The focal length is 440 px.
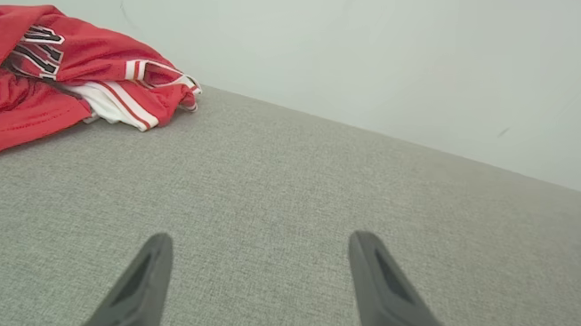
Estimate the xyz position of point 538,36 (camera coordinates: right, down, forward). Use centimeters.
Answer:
(32.1, -16.1, 60.8)

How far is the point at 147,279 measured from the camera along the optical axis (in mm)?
86

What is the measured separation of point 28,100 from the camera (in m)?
0.329

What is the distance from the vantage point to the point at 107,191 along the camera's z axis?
274mm

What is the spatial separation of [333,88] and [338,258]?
0.430m

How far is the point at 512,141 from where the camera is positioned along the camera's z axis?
65.9 cm

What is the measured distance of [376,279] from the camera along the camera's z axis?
8.9 cm

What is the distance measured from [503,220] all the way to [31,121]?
1.234ft

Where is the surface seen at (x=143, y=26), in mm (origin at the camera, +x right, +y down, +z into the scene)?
(-217, -201, 655)

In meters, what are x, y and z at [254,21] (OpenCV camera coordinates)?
(-0.051, -0.196, 0.639)

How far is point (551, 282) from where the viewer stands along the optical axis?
29.5 centimetres

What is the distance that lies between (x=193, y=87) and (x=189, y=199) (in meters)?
0.181

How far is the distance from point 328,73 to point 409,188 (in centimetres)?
32.3

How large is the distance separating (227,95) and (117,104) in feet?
0.528

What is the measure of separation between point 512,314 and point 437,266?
52 mm

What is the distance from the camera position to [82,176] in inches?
11.14

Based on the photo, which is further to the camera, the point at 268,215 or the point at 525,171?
the point at 525,171

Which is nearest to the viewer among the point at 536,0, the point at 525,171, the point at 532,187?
the point at 532,187

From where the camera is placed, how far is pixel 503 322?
0.818 ft

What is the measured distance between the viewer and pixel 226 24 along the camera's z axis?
0.643m

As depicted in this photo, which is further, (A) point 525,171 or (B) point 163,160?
(A) point 525,171

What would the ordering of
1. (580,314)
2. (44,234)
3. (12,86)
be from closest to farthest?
(44,234) → (580,314) → (12,86)
